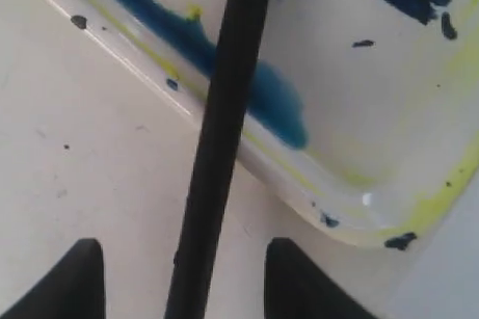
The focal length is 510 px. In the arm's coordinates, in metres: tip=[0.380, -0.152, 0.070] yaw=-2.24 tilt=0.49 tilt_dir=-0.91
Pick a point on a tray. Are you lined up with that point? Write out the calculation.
Tray: pixel (381, 95)
Spot straight below the gripper: (165, 252)
Error right in the image ≈ 0.075 m
Error up in the image ≈ 0.054 m
Image right, in the arm's axes = (cos(yaw), sin(yaw)) = (cos(-2.24), sin(-2.24)) = (-0.620, -0.784)
Image up, in the arm's axes = (-sin(yaw), cos(yaw)) = (0.784, -0.620)
Move = error right × image right + error up × image up = 0.075 × (-0.620, -0.784) + 0.054 × (0.784, -0.620) = (-0.004, -0.092) m
Goal = tip + move = (0.380, -0.152) + (-0.004, -0.092) = (0.376, -0.244) m
Distance to move = √((-0.004)² + (-0.092)²) = 0.092 m
Lined up (within 0.02 m)? 0.092 ≥ 0.02, so no
